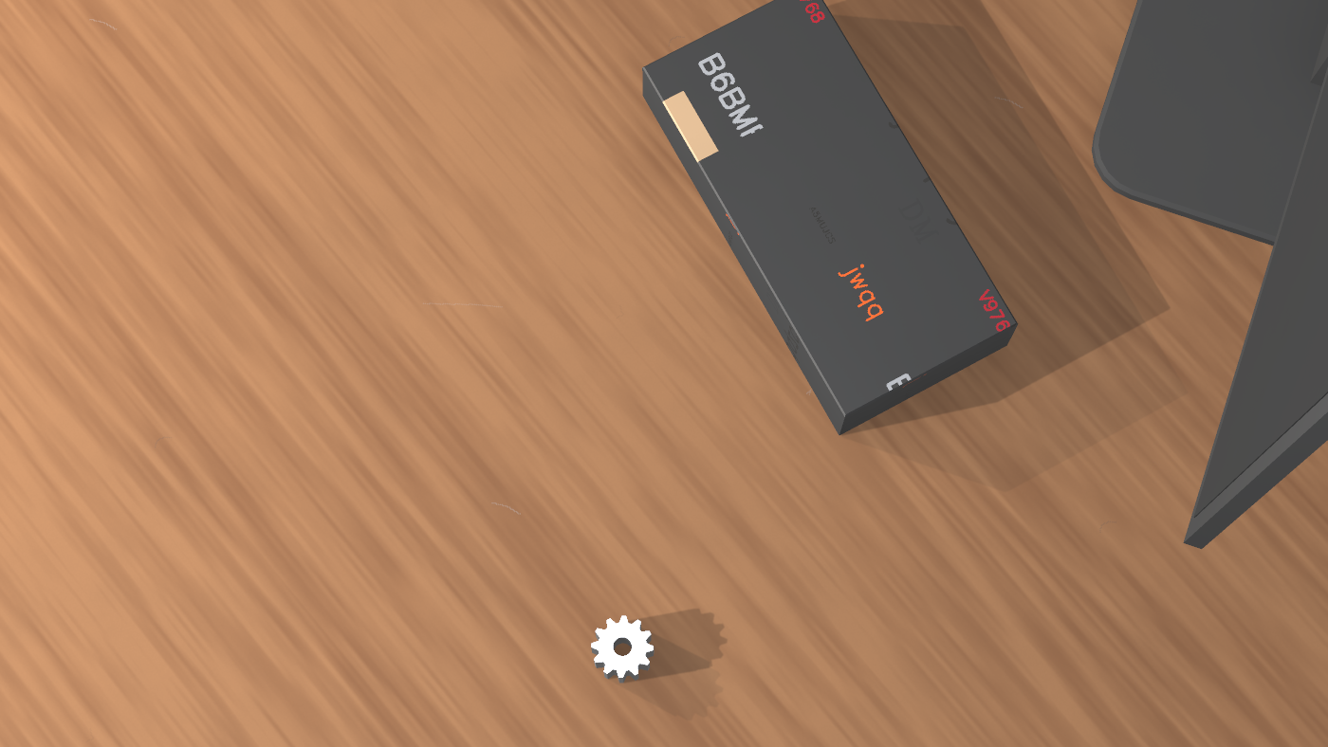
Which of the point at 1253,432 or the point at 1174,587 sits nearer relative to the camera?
the point at 1253,432

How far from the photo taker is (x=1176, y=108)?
1.238 metres

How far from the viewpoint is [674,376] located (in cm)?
121.6

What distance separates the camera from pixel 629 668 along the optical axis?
1.163 meters

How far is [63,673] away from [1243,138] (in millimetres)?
612

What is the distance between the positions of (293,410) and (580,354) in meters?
0.138

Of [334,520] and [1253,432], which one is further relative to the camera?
[334,520]

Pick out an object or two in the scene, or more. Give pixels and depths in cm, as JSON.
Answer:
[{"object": "box", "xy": [827, 209], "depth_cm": 119.4}]

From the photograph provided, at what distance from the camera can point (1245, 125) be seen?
4.056ft

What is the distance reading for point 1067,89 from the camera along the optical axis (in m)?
1.251

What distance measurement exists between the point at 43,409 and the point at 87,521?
0.194 ft

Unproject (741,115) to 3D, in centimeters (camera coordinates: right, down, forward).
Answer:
(3.6, -12.1, 120.5)

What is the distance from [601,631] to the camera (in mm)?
1167

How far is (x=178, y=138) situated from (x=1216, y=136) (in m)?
0.501

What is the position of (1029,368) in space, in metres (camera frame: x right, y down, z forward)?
(0.173, -0.002, 1.217)

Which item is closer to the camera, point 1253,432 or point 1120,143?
point 1253,432

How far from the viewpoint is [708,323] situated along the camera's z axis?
1.222m

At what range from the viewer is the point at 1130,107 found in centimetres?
123.9
